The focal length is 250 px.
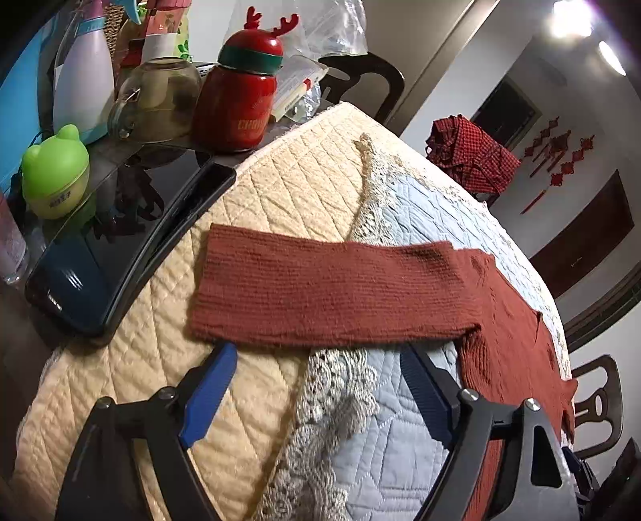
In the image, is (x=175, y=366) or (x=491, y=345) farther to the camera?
(x=491, y=345)

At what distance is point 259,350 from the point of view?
0.12 m

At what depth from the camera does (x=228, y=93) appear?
0.17 m

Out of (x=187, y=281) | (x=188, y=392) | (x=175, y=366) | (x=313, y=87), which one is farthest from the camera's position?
(x=313, y=87)

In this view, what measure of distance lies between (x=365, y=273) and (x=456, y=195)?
1.276 feet

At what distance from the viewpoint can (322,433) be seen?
10.2 cm

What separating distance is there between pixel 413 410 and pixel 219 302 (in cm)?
13.5

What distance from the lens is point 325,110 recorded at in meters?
0.40

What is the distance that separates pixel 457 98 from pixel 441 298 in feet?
6.39

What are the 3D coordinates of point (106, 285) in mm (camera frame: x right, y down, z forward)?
(-103, 5, 88)

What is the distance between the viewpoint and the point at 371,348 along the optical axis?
14.2 centimetres

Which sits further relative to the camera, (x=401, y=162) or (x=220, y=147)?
(x=401, y=162)

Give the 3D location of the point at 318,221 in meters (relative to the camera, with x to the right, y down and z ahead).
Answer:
(0.002, -0.045, 0.201)

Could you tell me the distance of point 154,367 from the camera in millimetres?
94

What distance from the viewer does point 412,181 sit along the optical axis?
0.34m

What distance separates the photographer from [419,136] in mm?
1405

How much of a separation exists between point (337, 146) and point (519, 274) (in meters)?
0.45

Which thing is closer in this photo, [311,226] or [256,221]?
[256,221]

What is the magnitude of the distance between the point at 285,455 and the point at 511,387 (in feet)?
0.78

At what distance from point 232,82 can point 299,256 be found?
170 mm

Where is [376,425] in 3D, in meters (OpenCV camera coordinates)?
(0.034, 0.084, 0.117)

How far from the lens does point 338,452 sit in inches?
3.93

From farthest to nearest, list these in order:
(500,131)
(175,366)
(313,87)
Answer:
(500,131) → (313,87) → (175,366)
